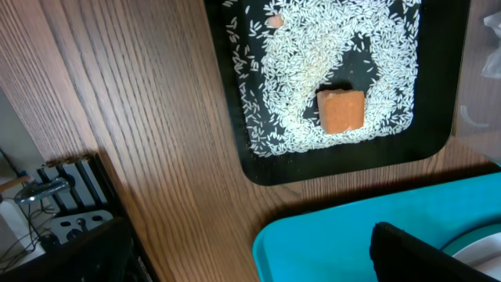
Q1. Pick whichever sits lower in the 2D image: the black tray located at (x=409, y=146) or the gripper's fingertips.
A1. the gripper's fingertips

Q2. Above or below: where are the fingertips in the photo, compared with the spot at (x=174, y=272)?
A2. above

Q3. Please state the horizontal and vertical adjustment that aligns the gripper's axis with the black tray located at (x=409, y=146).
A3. 16.5 centimeters right; 4.7 centimeters down

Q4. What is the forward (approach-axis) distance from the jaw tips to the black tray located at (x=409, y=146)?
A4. 16.4 centimeters

